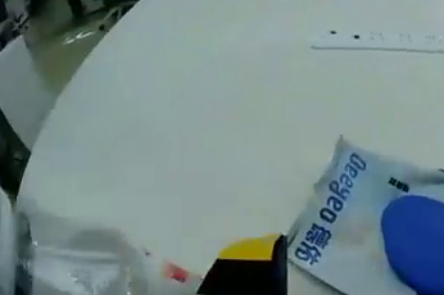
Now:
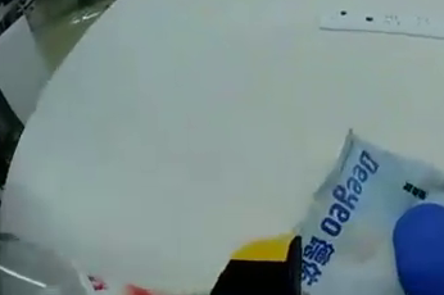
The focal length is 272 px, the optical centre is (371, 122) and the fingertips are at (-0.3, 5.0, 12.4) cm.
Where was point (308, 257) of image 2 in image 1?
[310, 241]
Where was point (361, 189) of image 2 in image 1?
[352, 183]
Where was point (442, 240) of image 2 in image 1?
[424, 225]
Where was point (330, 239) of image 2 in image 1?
[327, 225]
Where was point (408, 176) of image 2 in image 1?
[392, 172]
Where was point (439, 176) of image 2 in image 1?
[418, 171]
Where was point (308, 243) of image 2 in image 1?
[309, 229]
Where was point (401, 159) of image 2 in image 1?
[386, 159]
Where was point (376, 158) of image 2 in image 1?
[364, 158]
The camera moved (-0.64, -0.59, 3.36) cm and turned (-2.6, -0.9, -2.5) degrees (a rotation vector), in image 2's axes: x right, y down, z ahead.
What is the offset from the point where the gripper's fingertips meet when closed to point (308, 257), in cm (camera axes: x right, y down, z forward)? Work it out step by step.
Match in image 1: (310, 241)
Lens distortion: too large to triangulate
Depth by eye ≈ 13.5 cm
Right of the camera ≈ -3.5 cm
Down from the camera ≈ 7.5 cm
From the fingertips = (right, down, depth) - fingertips = (-3.5, 7.5, 13.5) - (-0.3, 5.0, 12.4) = (-3.2, 2.5, 1.1) cm
Between the fingers? no
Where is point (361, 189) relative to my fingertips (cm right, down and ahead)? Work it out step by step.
Match in image 1: (352, 183)
Lens distortion: small
With the camera's turn undone = (352, 183) rotated by (2.6, 0.9, 2.5) degrees = (354, 169)
Parallax in y = 169 - 189 = -20 px
Pixels from centre = 169 - 122 = 47 px
Depth = (focal length × move down - pixels from centre × move ahead) / parallax = (272 × (-0.59) - 47 × 3.36) / (-20) = (-160.48 - 157.92) / (-20) = -318.4 / (-20) = 15.9 cm
Right of the camera = (x - centre x) × depth / focal length = (361 - 371) × 15.9 / 272 = -0.6 cm
Down from the camera = (y - centre y) × depth / focal length = (189 - 122) × 15.9 / 272 = 3.9 cm
From the fingertips = (right, down, depth) - fingertips = (-0.6, 3.9, 15.9) - (-0.3, 5.0, 12.4) = (-0.3, -1.1, 3.5) cm
Between the fingers? no
